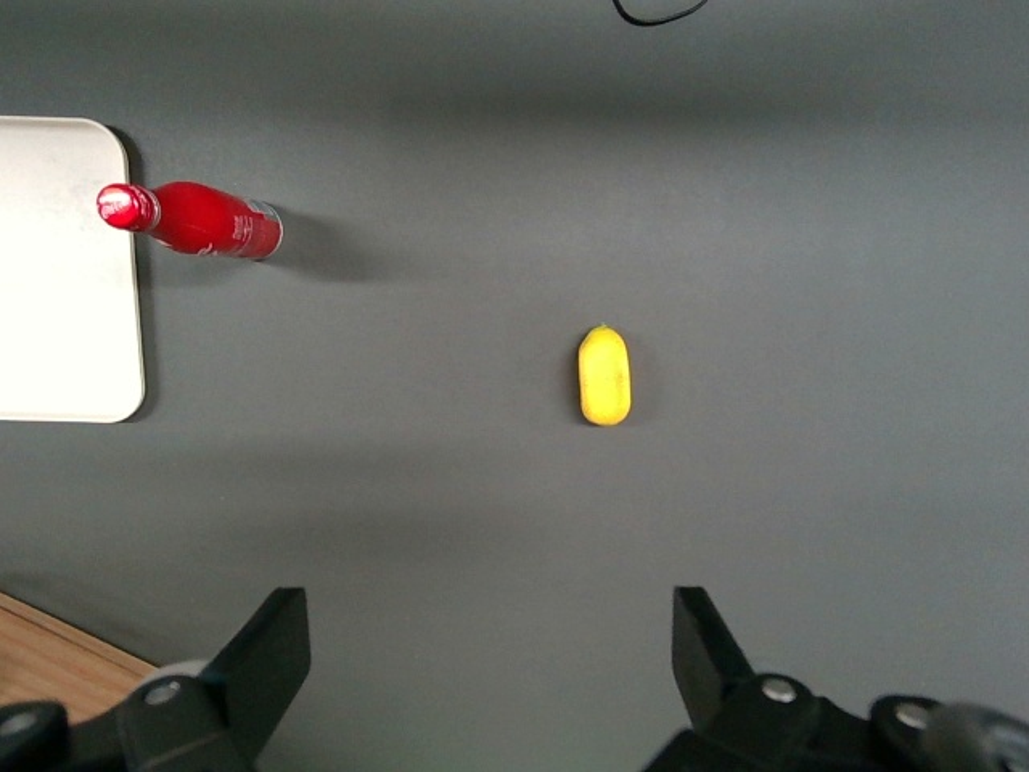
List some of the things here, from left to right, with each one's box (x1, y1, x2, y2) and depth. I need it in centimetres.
- white tray: [0, 117, 145, 423], 56.4 cm
- brown wooden board: [0, 595, 154, 722], 57.8 cm
- red bottle: [96, 182, 283, 259], 41.8 cm

